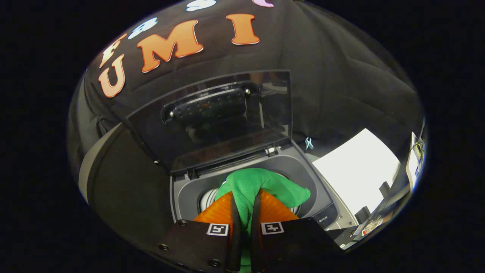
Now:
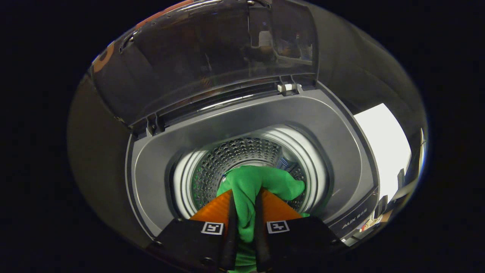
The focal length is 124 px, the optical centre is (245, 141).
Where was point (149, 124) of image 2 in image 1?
[188, 173]
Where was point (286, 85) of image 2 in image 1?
[270, 149]
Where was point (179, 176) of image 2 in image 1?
[204, 203]
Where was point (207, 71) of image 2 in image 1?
[226, 145]
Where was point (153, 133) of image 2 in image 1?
[190, 178]
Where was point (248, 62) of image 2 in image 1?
[249, 139]
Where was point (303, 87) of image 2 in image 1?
[281, 147]
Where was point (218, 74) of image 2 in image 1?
[232, 146]
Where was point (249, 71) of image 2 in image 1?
[250, 144]
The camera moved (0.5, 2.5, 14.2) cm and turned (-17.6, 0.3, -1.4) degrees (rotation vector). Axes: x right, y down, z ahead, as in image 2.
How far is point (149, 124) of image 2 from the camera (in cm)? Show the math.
In image 1: (188, 173)
Lens distortion: too large to triangulate
Depth by eye ≈ 15.2 cm
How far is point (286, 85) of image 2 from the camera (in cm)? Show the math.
In image 1: (270, 149)
Lens distortion: too large to triangulate
Depth by eye ≈ 16.0 cm
